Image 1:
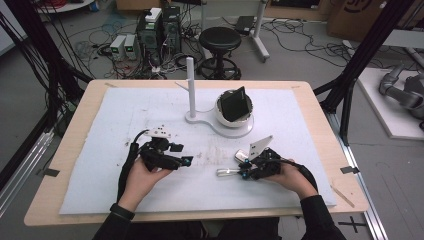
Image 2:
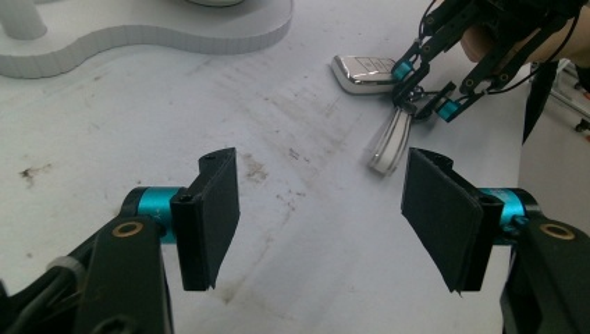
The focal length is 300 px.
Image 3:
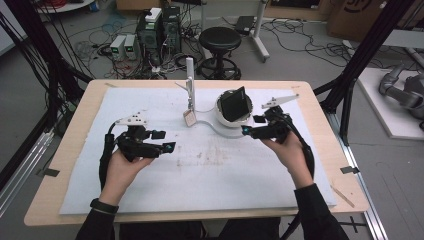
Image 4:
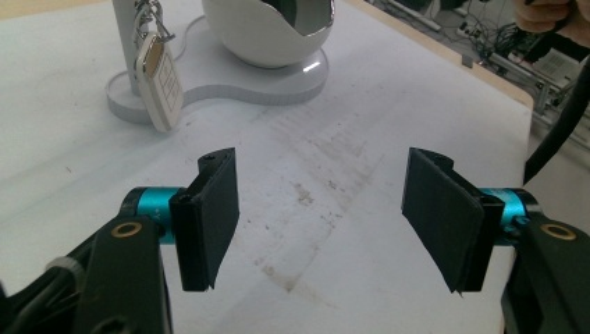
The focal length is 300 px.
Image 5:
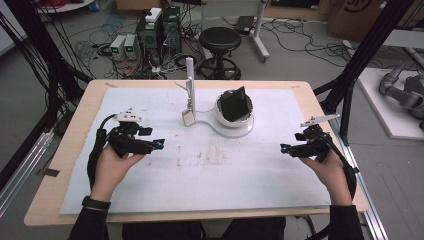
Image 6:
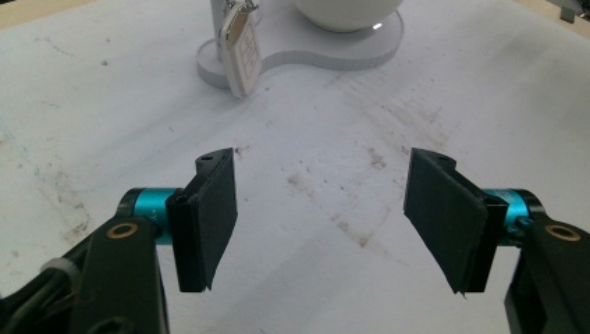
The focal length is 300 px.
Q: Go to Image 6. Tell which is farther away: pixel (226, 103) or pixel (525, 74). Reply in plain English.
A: pixel (525, 74)
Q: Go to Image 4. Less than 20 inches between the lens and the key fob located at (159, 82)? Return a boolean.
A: True
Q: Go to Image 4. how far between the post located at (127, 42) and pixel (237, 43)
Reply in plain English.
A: My estimate is 4.0 inches.
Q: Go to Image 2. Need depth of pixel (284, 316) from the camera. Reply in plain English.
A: I'd estimate 5.9 inches.
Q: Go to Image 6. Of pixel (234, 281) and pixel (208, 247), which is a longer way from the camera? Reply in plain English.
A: My answer is pixel (234, 281).
